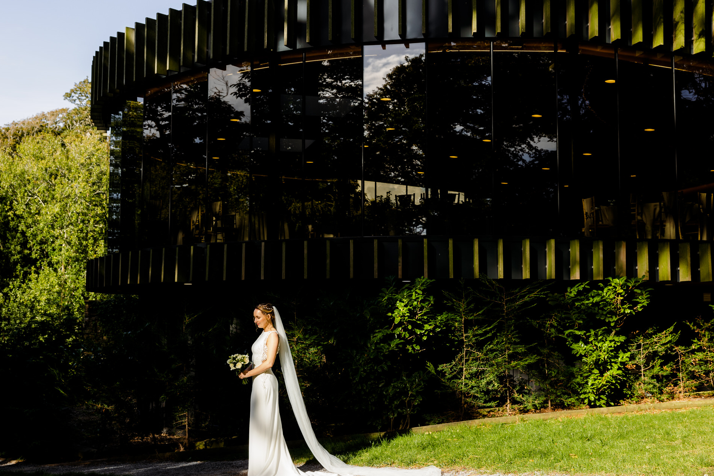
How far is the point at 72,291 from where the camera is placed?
28.2 m

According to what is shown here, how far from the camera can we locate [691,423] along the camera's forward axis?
9.07 metres

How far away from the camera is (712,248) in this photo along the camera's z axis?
41.8 feet

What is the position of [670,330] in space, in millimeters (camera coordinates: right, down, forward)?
(5642, 1670, 11718)

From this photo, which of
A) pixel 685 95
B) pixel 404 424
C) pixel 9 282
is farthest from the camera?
pixel 9 282

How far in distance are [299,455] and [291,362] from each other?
1955 millimetres

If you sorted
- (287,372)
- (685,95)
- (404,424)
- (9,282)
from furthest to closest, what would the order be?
(9,282)
(685,95)
(404,424)
(287,372)

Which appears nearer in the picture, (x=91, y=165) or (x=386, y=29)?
(x=386, y=29)

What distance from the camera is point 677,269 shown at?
1257cm

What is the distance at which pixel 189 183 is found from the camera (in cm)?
1488

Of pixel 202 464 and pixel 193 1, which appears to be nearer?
pixel 202 464

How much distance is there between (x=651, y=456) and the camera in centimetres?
747

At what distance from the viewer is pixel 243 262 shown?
1298 centimetres

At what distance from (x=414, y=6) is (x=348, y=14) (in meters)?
1.33

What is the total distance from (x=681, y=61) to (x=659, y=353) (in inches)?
241

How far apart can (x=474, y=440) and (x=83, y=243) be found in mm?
24247

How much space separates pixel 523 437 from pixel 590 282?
420 cm

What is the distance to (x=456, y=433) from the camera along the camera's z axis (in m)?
9.70

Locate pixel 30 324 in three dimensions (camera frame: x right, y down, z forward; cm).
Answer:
(-681, 181, 1347)

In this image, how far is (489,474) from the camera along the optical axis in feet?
25.1

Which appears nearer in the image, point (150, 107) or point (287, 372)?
point (287, 372)

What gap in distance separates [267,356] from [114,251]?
427 inches

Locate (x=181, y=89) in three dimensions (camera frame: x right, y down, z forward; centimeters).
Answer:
(-411, -348, 1510)
